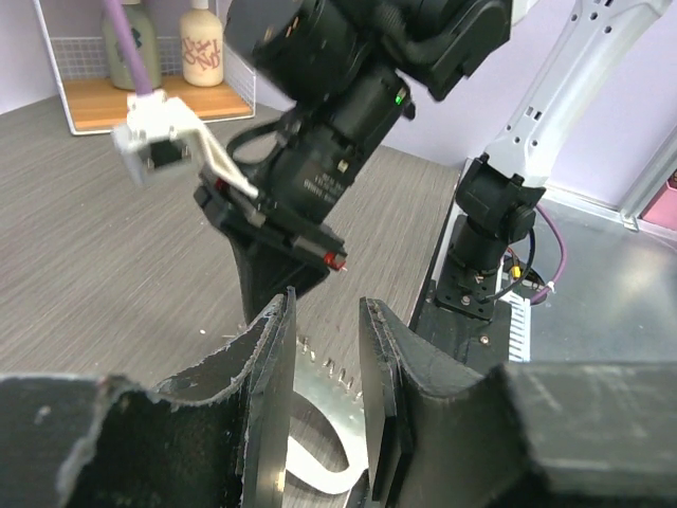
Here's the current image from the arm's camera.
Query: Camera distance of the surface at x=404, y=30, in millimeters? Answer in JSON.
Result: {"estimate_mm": 228}
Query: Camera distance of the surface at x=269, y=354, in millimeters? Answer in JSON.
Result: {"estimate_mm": 91}
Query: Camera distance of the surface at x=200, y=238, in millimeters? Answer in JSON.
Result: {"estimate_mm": 514}
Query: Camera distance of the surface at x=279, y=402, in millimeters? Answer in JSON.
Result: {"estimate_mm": 96}
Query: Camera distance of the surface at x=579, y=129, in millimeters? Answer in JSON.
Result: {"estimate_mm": 690}
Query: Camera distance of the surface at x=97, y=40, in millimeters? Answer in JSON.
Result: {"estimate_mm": 728}
